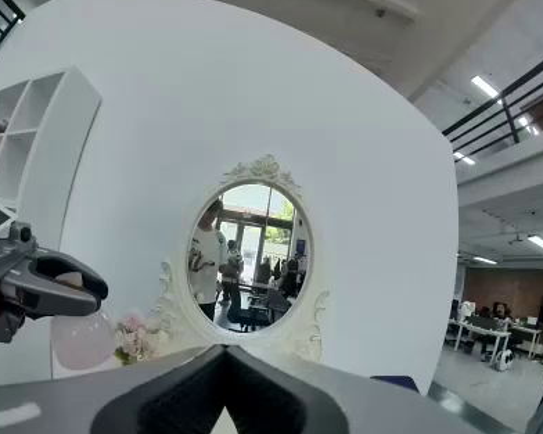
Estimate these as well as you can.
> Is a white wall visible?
Yes
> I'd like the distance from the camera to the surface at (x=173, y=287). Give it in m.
0.634 meters
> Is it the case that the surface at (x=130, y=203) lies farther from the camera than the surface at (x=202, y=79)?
No
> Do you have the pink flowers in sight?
Yes
